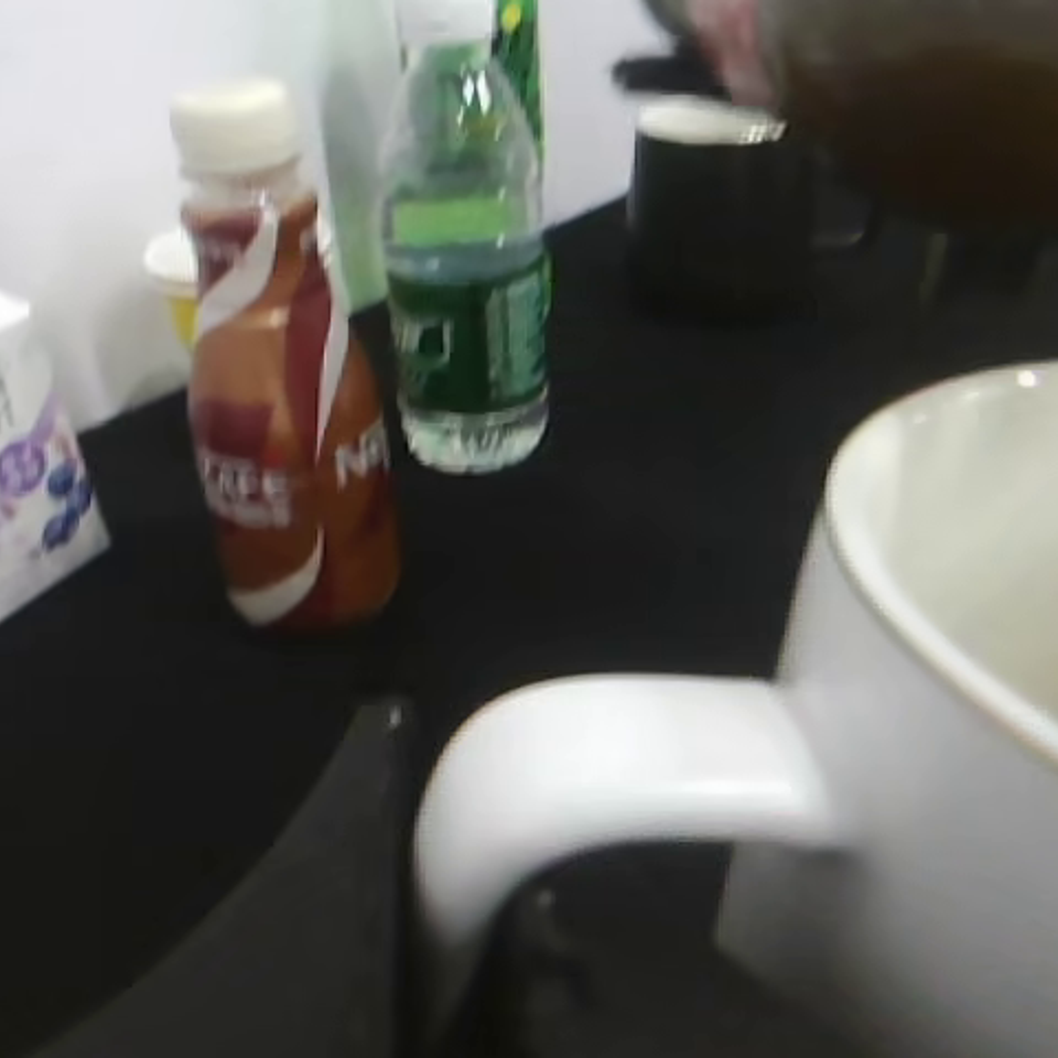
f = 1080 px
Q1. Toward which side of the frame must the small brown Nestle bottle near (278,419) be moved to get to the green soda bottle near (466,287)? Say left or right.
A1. Right.

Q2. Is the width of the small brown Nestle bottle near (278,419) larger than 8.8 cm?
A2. No.

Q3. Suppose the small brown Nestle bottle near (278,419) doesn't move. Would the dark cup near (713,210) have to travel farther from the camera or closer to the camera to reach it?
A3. Closer.

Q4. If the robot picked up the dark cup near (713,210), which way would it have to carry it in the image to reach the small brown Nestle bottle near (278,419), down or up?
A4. Down.

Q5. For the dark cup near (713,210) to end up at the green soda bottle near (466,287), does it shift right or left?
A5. Left.

